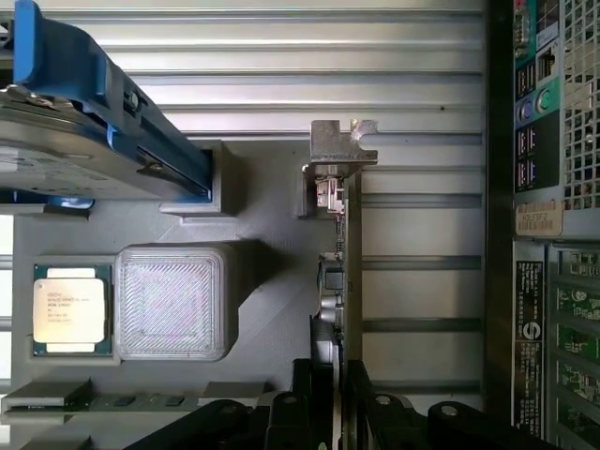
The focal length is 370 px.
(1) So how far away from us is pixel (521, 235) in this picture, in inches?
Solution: It's roughly 8.2 inches from the lens.
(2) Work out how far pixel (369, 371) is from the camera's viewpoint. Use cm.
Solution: 23.3 centimeters or so.
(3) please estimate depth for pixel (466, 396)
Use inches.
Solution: Depth: 9.1 inches.
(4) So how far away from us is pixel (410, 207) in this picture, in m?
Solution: It's roughly 0.236 meters from the lens.
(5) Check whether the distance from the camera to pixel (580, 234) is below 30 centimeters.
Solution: Yes.
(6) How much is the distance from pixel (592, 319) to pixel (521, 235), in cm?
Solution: 6.4 centimeters
